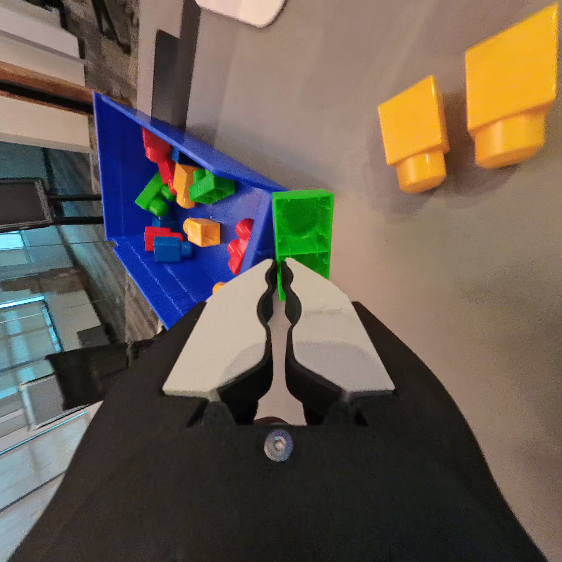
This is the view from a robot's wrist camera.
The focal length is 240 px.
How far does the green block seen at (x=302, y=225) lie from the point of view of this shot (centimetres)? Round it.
About 13 cm from the camera.
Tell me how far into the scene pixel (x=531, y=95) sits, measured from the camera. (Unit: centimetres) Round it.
Pixel (x=531, y=95) sits about 11 cm away.
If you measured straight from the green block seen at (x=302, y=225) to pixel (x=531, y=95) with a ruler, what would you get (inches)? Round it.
Around 5 in, point to point.
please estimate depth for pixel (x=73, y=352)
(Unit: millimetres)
The depth is 854 mm.
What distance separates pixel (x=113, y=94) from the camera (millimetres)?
About 2318 mm from the camera.
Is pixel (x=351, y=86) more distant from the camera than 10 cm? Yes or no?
yes
